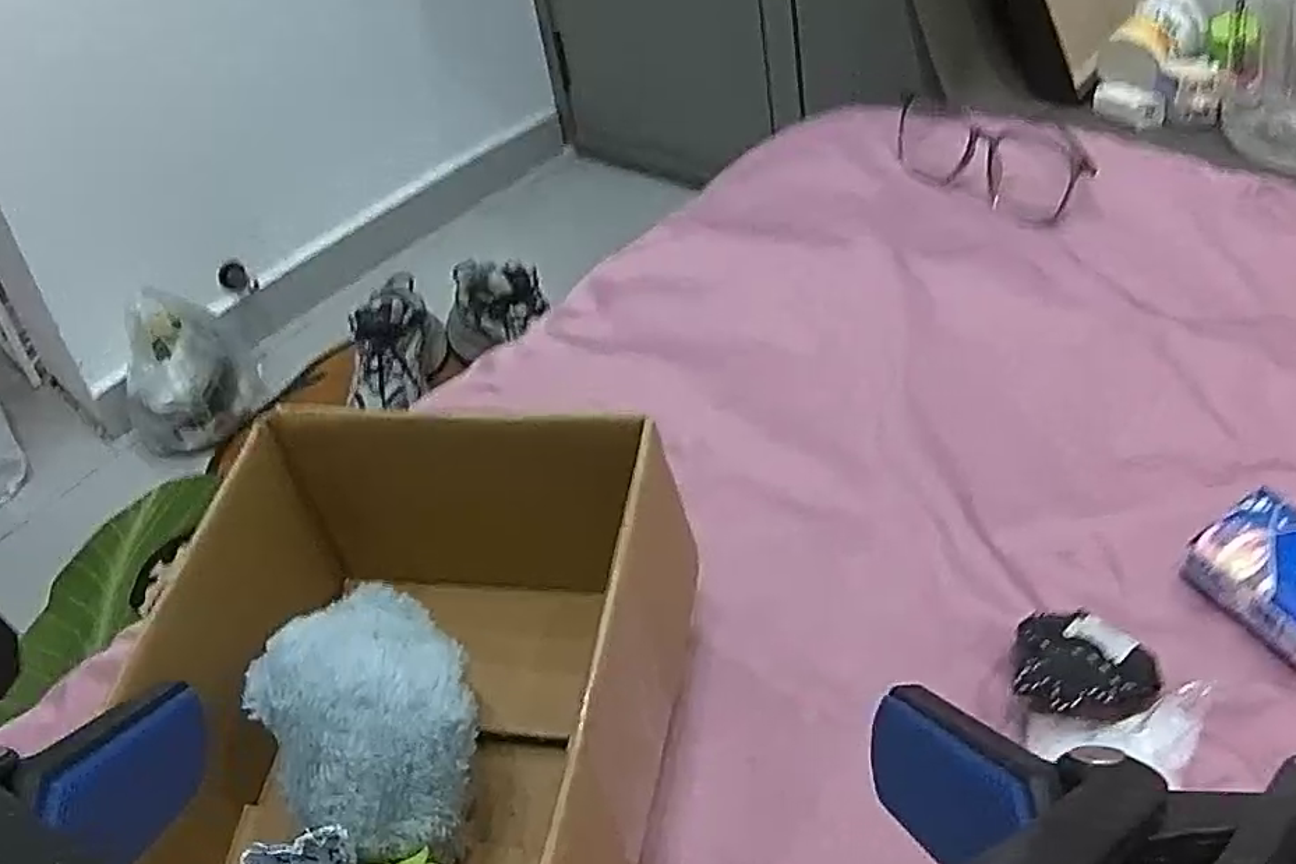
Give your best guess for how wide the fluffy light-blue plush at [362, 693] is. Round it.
about 7 cm

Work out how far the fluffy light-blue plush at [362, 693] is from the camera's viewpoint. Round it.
about 31 cm

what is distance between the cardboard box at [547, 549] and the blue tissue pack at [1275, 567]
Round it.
about 28 cm

